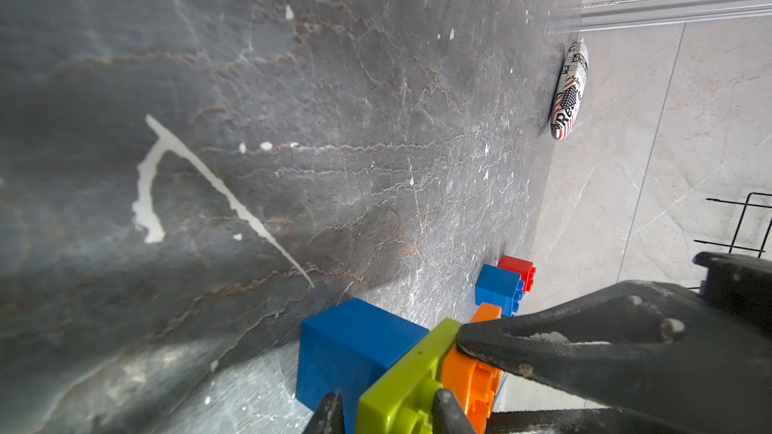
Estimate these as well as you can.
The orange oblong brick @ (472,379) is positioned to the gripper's right.
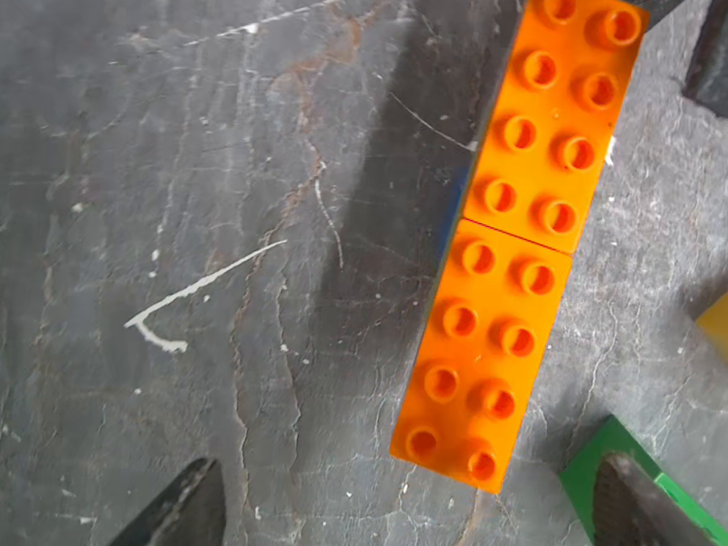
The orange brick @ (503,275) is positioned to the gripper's right.
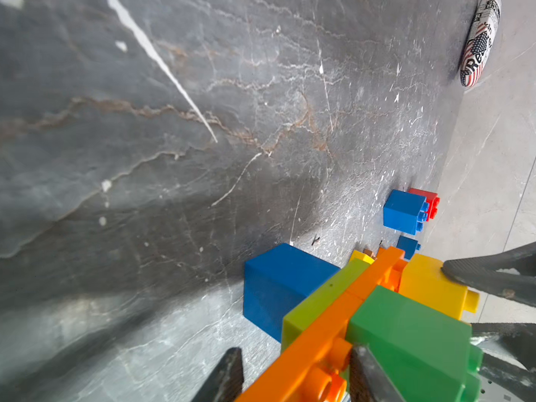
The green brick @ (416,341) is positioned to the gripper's right.
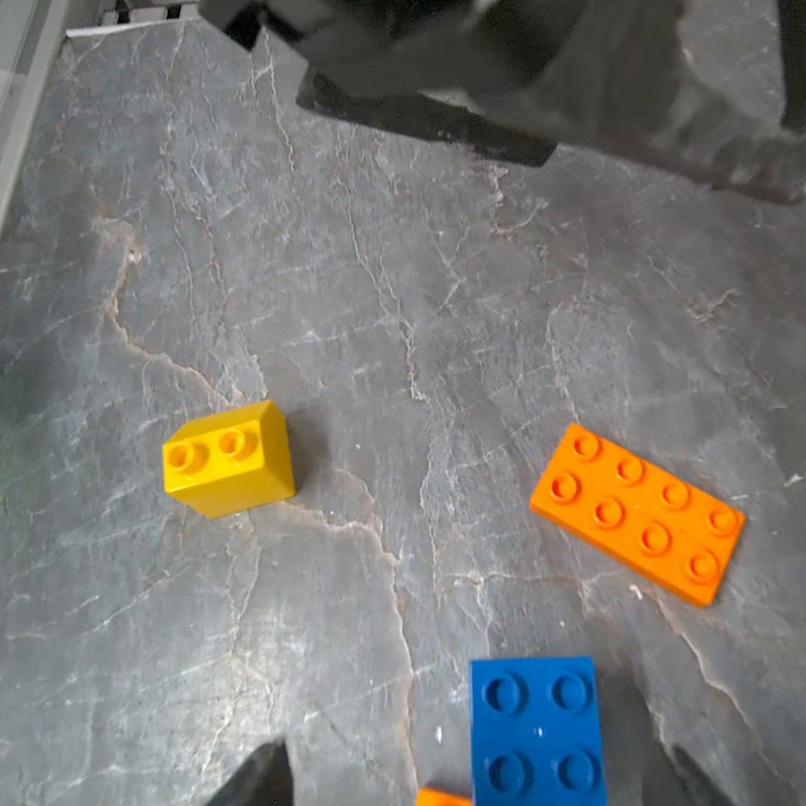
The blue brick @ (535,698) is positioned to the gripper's right.
